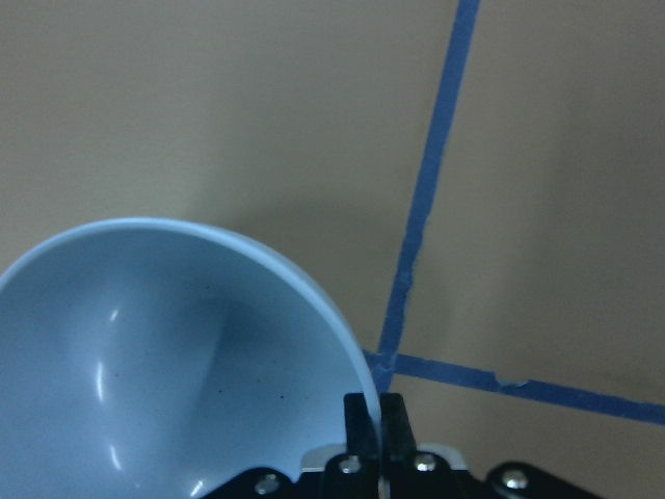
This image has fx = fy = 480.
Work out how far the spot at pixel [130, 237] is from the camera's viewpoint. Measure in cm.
17.0 cm.

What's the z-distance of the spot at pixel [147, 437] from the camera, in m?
0.194 m.

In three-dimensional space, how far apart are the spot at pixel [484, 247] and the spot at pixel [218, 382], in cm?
13.2 cm.

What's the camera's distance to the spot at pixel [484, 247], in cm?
22.3 cm.

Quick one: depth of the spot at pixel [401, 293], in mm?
224 mm.

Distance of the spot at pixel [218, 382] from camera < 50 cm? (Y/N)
Y.

